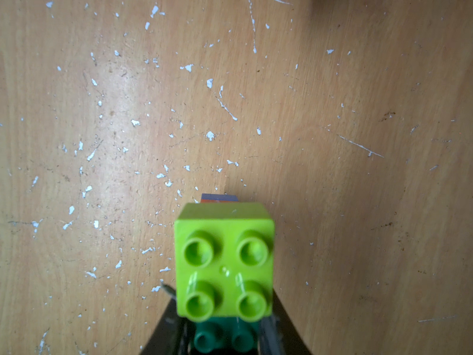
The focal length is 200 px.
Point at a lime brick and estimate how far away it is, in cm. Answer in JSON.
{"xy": [224, 234], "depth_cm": 6.2}
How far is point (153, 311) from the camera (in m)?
0.233
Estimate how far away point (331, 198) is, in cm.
22.5
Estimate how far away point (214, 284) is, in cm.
6.3
